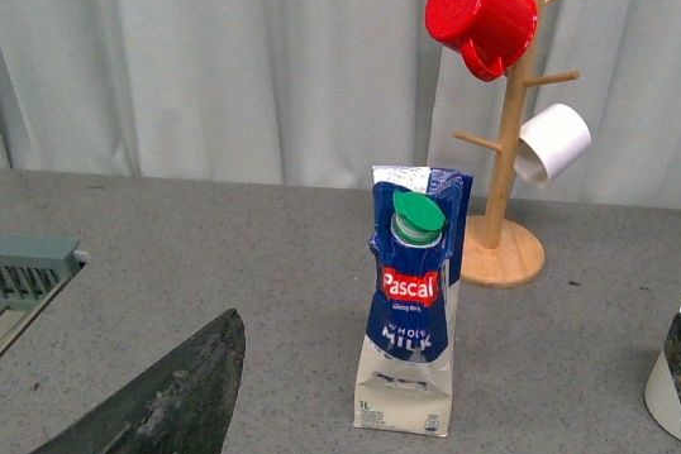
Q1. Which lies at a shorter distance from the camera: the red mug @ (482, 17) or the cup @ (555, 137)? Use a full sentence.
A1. Between the red mug @ (482, 17) and the cup @ (555, 137), the one closer to the camera is the red mug.

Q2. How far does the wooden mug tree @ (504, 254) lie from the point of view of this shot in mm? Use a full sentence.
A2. The wooden mug tree @ (504, 254) has a depth from the camera of 586 millimetres.

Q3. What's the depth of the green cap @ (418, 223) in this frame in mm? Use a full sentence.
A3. The camera is separated from the green cap @ (418, 223) by 294 millimetres.

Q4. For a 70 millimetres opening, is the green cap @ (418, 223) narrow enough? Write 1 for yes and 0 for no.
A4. 1

